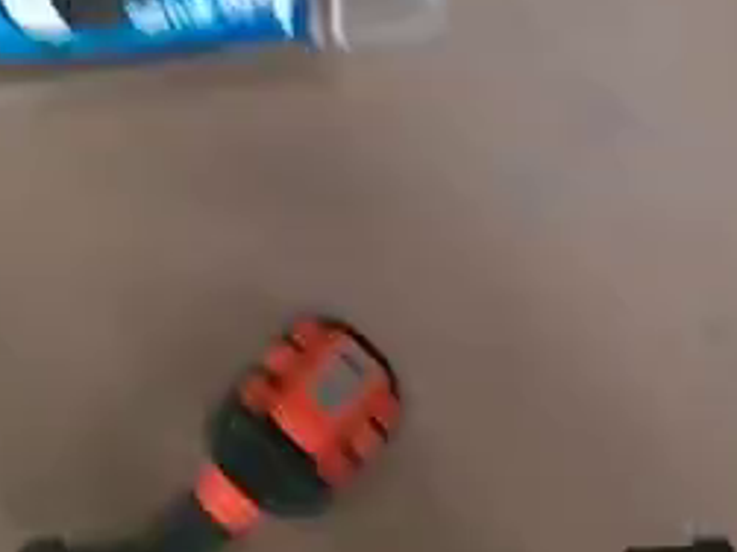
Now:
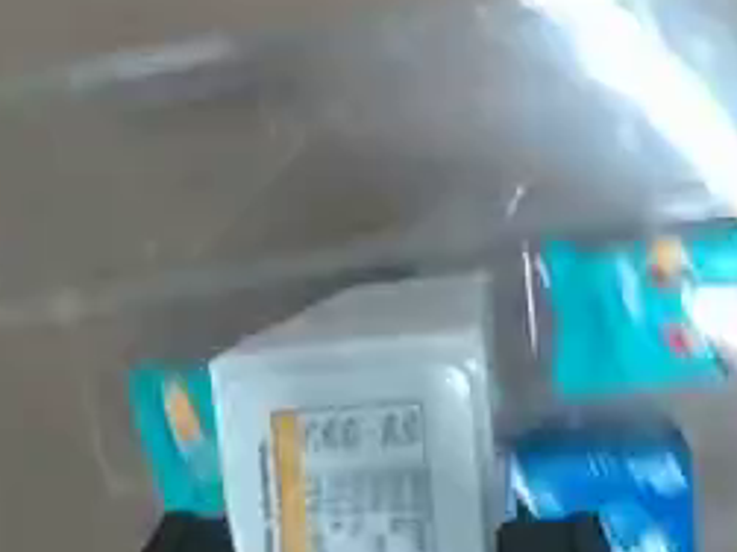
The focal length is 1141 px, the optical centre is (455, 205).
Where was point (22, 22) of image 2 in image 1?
out of view
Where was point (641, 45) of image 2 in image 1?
out of view
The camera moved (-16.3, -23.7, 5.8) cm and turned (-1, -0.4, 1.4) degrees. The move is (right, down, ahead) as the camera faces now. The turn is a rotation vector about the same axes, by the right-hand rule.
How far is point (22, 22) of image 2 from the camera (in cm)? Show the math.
In image 1: out of view, so can't triangulate
Depth by eye: about 52.5 cm
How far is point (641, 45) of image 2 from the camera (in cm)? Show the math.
In image 1: out of view, so can't triangulate
Depth by eye: about 36.0 cm
